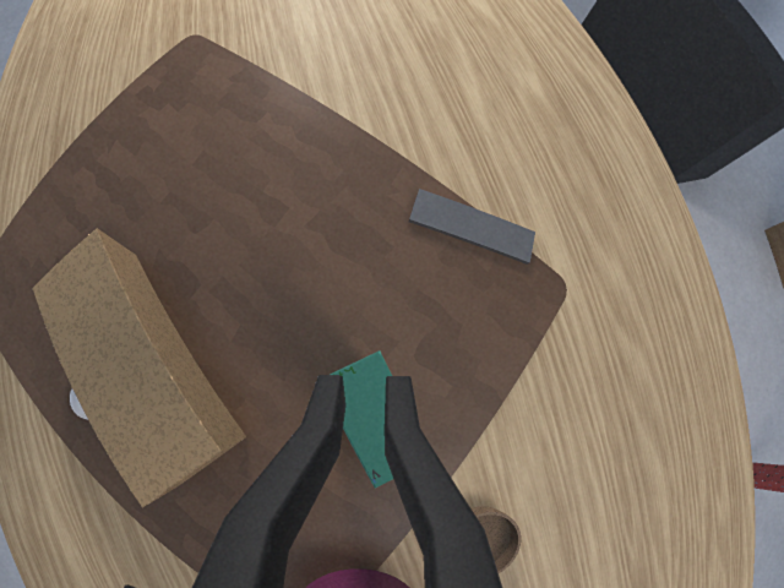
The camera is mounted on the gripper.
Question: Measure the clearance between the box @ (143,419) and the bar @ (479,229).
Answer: about 7.4 inches

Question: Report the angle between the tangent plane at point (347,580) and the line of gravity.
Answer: about 0 deg

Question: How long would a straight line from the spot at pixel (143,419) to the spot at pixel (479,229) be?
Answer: about 10.4 inches

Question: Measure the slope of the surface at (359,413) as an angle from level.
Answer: about 0 deg

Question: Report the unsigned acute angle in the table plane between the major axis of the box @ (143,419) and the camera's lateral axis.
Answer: about 52 deg

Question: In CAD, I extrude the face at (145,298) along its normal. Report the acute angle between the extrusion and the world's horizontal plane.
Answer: about 0 deg

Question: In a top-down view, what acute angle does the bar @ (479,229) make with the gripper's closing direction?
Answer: about 17 deg

